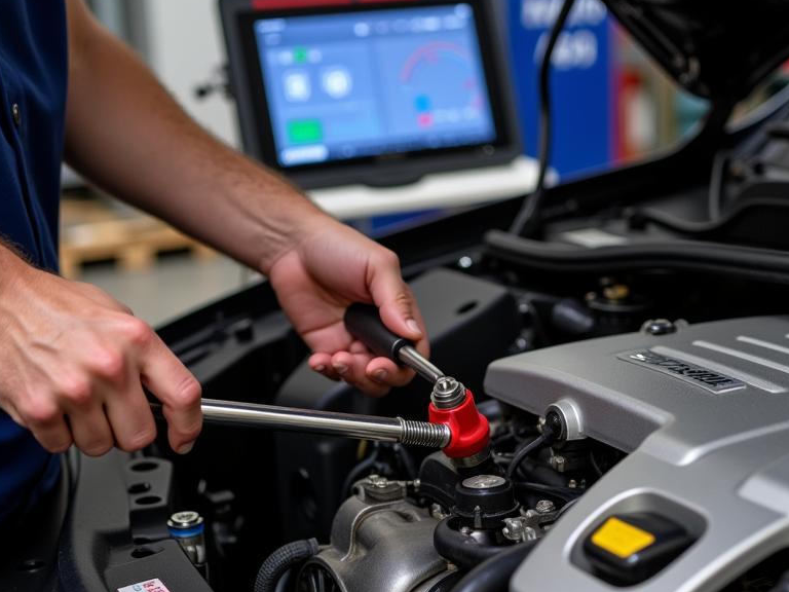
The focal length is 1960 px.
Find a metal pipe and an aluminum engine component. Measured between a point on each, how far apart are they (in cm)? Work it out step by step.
Metal pipe: at (328, 423), depth ≈ 138.6 cm
Aluminum engine component: at (368, 586), depth ≈ 136.3 cm
Difference across the image ≈ 11.8 cm
Depth difference = 138.6 - 136.3 = 2.3 cm
Distance = √(difference across the image² + depth difference²) = √(11.8² + 2.3²) = 12.0 cm
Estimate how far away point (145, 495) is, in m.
1.481
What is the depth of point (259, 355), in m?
1.746
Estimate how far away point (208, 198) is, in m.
1.751
